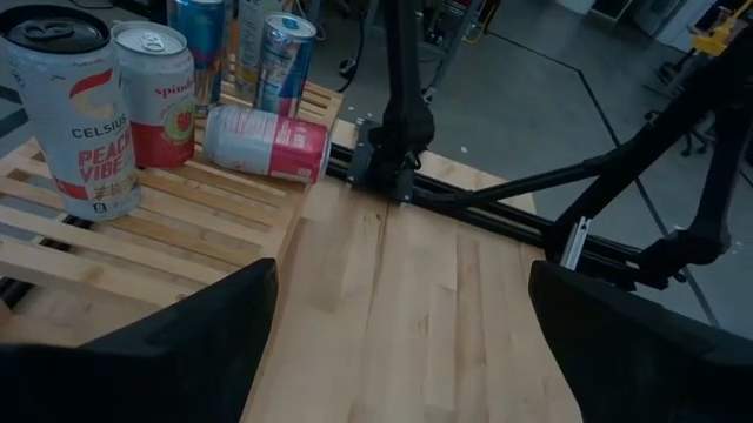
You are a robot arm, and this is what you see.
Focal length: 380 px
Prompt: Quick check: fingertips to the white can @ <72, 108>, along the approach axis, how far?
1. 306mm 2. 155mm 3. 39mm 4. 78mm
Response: 2

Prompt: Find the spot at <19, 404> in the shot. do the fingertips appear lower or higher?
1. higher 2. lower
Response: 1

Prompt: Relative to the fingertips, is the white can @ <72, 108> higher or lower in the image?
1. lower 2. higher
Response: 2

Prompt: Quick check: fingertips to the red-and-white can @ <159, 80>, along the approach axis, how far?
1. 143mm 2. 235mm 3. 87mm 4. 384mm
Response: 2

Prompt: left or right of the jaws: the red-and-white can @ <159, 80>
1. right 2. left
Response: 2

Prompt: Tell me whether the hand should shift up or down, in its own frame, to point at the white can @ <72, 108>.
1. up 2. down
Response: 1

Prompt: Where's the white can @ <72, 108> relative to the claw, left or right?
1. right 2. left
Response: 2

